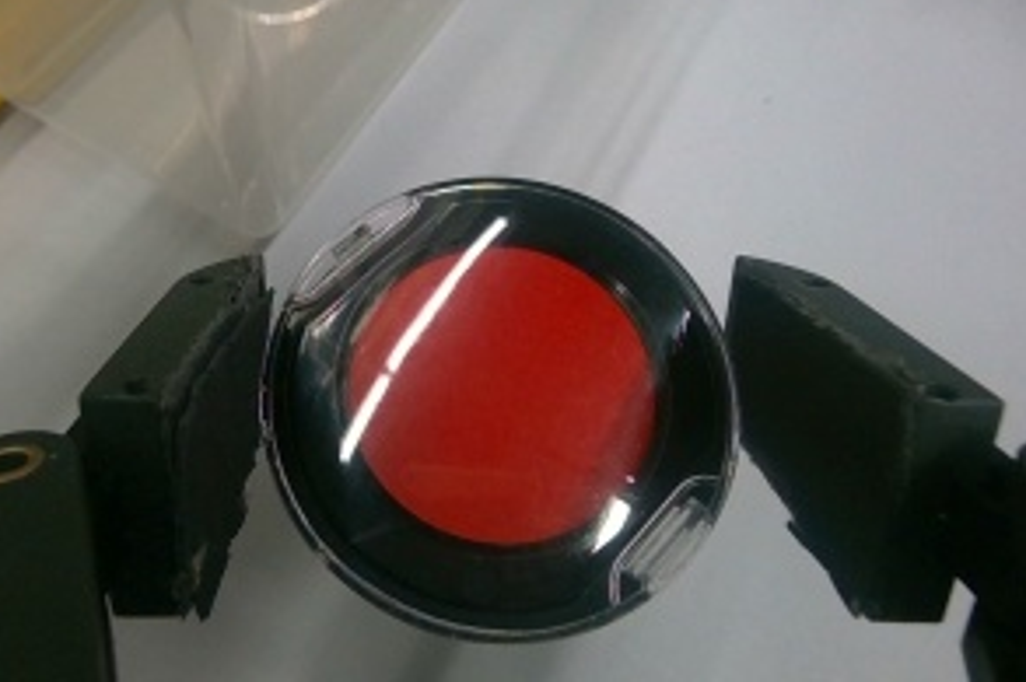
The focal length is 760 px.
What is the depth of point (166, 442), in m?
0.066
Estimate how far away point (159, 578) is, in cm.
6.8
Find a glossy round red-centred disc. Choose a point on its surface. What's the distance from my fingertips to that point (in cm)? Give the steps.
Where the fingertips would meet: pixel (495, 313), depth ≈ 11.4 cm
Glossy round red-centred disc: pixel (498, 400), depth ≈ 8.6 cm
Ahead = object depth − fingertip depth = 8.6 − 11.4 = -2.8 cm
Right of the fingertips ≈ -0.2 cm
Down from the fingertips ≈ 0.8 cm
Straight-line distance = √(ahead² + right² + down²) = √((-2.8)² + (-0.2)² + 0.8²) = 2.9 cm
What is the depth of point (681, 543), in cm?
8.1
